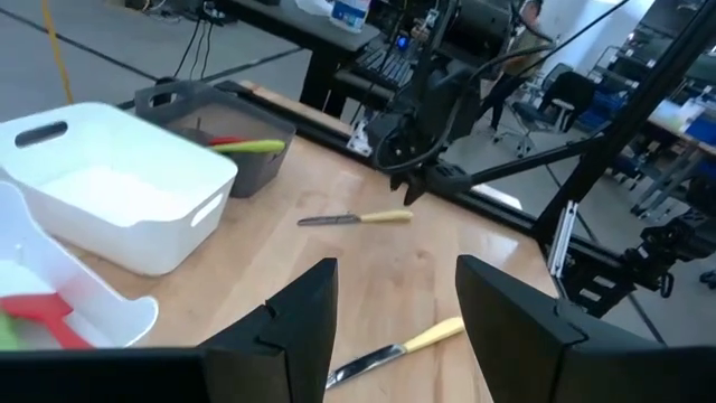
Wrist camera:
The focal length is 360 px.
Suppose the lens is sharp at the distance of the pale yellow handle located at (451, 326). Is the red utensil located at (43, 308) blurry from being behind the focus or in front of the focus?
in front of the focus
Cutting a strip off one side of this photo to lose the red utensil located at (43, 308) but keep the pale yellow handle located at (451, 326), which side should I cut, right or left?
left
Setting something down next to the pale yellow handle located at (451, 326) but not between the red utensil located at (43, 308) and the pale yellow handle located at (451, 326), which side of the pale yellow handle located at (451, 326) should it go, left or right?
right
